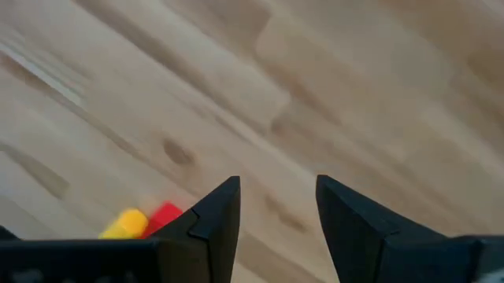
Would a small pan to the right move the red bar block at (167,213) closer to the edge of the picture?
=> yes
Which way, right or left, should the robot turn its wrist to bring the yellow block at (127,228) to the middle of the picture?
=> left
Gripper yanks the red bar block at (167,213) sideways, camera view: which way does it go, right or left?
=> right
